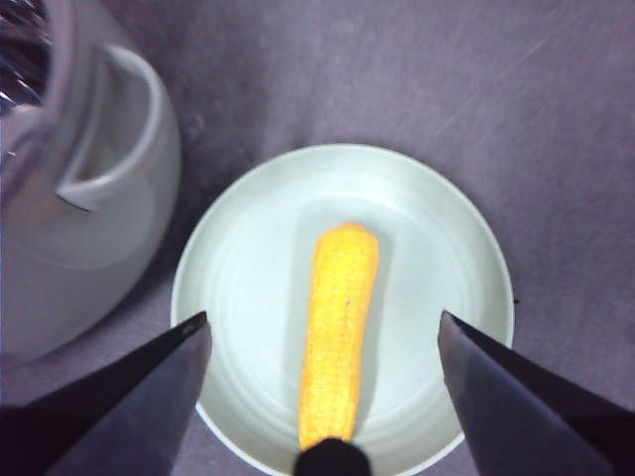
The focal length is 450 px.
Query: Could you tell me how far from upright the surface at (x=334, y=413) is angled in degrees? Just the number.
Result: 80
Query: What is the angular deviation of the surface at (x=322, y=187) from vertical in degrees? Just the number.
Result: 61
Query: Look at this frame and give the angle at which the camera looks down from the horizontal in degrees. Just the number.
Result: 74
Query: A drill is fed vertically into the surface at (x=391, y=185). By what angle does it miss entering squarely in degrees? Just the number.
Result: 38
